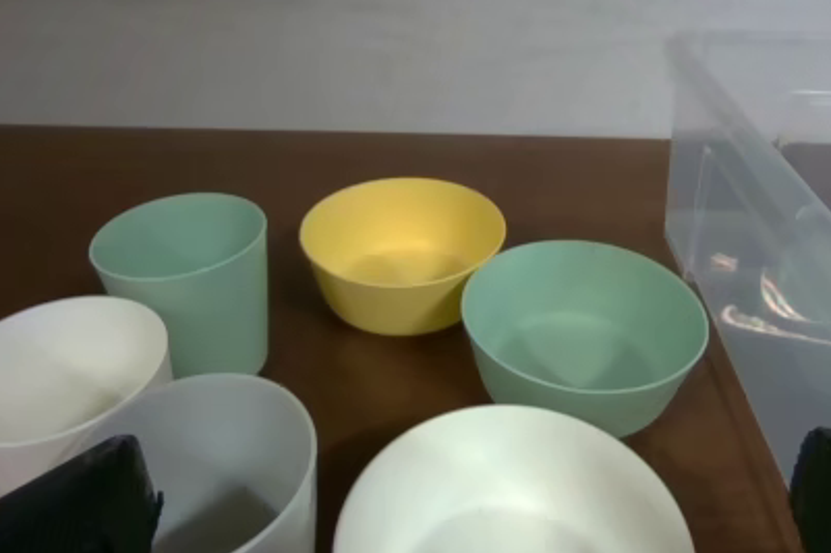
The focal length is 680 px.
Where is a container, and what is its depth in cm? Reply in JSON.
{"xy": [587, 324], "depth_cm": 38.8}
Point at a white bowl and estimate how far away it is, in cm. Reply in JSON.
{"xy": [508, 510], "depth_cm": 27.4}
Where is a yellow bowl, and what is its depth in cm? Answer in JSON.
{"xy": [403, 233], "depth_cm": 44.7}
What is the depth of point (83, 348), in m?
0.291
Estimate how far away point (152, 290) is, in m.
0.292
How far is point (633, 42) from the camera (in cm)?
58.2
